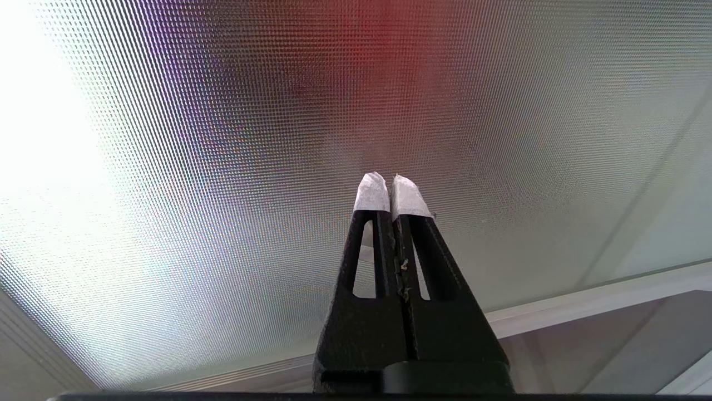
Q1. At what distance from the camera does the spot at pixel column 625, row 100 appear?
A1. It's 22.5 centimetres away.

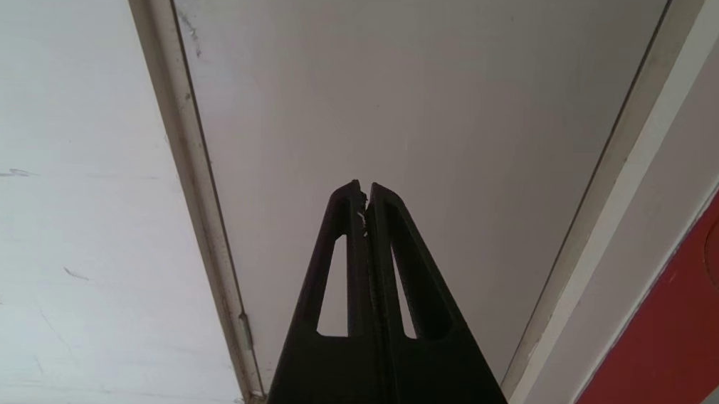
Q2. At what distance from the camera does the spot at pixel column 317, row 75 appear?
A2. It's 54.0 centimetres away.

